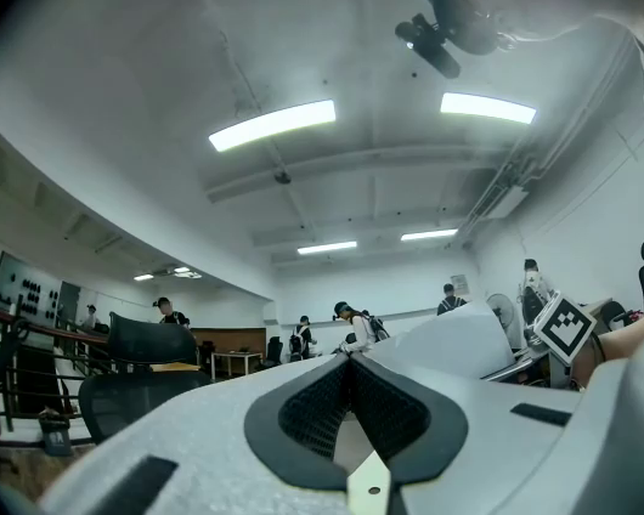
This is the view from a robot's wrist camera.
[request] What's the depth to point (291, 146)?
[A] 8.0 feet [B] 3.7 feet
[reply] A
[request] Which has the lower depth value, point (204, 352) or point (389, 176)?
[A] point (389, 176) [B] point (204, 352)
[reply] A
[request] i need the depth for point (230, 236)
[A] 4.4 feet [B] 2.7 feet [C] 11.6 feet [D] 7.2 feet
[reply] C
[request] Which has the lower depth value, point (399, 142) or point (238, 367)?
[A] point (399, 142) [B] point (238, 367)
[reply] A
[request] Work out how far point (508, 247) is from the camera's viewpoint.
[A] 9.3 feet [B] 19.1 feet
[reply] A
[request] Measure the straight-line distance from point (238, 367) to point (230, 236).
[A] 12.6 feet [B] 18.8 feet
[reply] A
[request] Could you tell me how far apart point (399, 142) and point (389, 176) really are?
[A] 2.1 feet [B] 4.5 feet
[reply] A
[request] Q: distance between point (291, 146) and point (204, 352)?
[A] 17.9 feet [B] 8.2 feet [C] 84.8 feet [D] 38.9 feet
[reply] A
